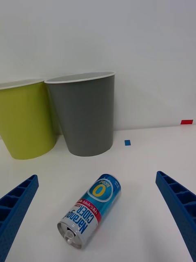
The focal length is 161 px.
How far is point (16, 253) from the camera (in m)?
0.259
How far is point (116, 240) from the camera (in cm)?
26.1
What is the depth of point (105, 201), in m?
0.287
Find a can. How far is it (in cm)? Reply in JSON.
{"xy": [91, 209], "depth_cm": 26.6}
